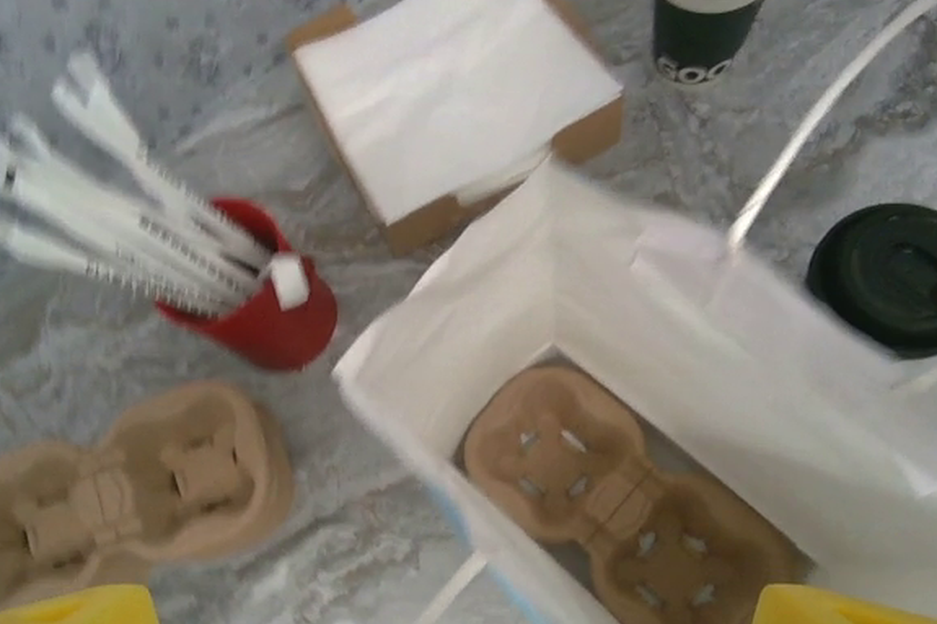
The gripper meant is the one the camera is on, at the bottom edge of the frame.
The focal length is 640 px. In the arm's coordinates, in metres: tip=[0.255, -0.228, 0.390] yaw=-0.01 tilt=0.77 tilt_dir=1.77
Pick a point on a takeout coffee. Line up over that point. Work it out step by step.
Takeout coffee: at (893, 274)
Spot straight below the gripper: (522, 598)
Error right in the image ~ 0.189 m
Error up in the image ~ 0.160 m
Image right, in the arm's axes = (cos(yaw), sin(yaw)) = (cos(-0.01), sin(-0.01)) = (1.000, -0.010)
Image up, in the arm's axes = (-sin(yaw), cos(yaw)) = (0.010, 1.000)
Move = error right * image right + error up * image up = 0.189 * (1.000, -0.010) + 0.160 * (0.010, 1.000) = (0.191, 0.158) m
Goal = tip + move = (0.255, -0.228) + (0.191, 0.158) = (0.446, -0.070) m
Distance to move = sqrt(0.191**2 + 0.158**2) = 0.248 m
Lined up before the move (within 0.02 m)? 0.248 >= 0.02, so no
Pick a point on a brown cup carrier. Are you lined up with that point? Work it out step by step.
Brown cup carrier: at (633, 518)
Spot straight below the gripper: (522, 598)
Error right in the image ~ 0.052 m
Error up in the image ~ 0.043 m
Image right, in the arm's axes = (cos(yaw), sin(yaw)) = (cos(-0.01), sin(-0.01)) = (1.000, -0.010)
Image up, in the arm's axes = (-sin(yaw), cos(yaw)) = (0.010, 1.000)
Move = error right * image right + error up * image up = 0.052 * (1.000, -0.010) + 0.043 * (0.010, 1.000) = (0.052, 0.042) m
Goal = tip + move = (0.255, -0.228) + (0.052, 0.042) = (0.307, -0.186) m
Distance to move = sqrt(0.052**2 + 0.042**2) = 0.067 m
Lined up (within 0.02 m)? 0.067 >= 0.02, so no
